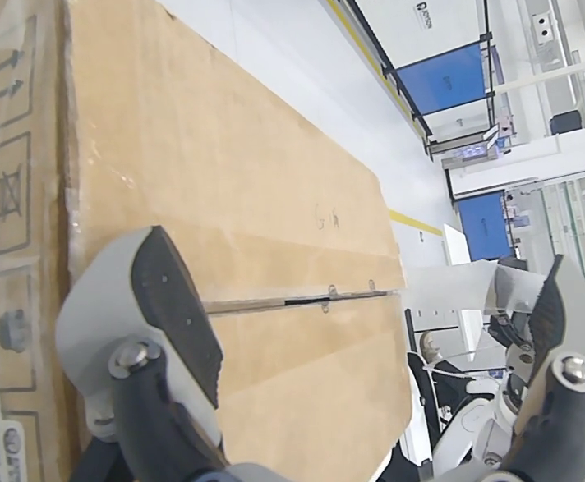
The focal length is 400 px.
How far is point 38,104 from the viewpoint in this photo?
0.120 meters

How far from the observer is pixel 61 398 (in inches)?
4.19

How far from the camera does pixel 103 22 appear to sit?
5.21 inches

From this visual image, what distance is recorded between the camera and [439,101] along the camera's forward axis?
4209 mm

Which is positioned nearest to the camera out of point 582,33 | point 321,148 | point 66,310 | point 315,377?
point 66,310

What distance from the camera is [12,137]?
4.87 inches

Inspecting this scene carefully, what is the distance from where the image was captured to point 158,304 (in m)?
0.098

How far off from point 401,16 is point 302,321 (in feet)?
11.357

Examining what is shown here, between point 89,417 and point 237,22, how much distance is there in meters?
1.951

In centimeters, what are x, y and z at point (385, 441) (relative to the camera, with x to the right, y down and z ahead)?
(7.0, 15.2, 28.7)

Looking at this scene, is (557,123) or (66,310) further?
(557,123)

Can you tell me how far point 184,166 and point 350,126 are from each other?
2860mm

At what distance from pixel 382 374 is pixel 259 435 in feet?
0.546

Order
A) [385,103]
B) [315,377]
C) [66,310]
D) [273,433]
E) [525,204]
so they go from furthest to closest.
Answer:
[525,204], [385,103], [315,377], [273,433], [66,310]

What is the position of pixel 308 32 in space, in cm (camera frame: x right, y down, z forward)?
(9.5, -128.5, 240.5)

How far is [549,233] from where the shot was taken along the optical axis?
19.449ft

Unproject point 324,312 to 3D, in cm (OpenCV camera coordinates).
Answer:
(1.9, 4.2, 23.0)

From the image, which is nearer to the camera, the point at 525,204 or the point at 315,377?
the point at 315,377

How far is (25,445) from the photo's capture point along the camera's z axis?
0.111m

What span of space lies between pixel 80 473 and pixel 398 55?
3952 mm

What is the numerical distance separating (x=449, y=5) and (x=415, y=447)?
3.129 meters

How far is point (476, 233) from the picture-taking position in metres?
5.981

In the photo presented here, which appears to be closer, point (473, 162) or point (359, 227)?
point (359, 227)
